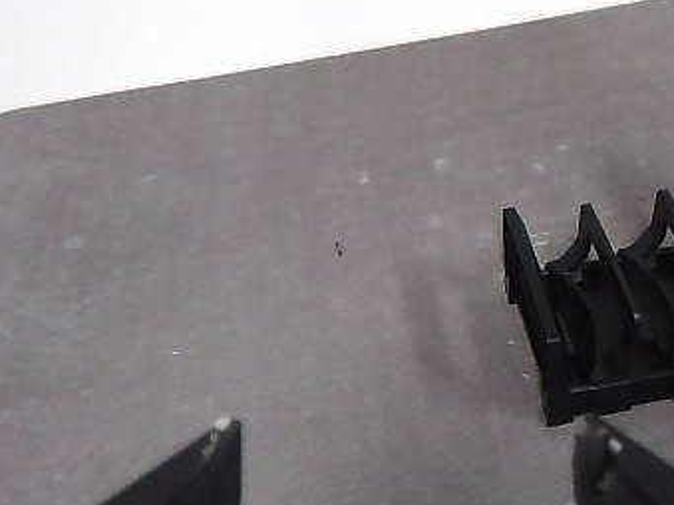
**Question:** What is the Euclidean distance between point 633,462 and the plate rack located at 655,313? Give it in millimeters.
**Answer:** approx 486 mm

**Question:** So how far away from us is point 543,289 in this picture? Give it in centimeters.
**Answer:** 52.0 cm from the camera.

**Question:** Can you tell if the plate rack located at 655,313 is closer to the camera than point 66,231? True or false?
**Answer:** true

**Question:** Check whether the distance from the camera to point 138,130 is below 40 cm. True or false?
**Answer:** false

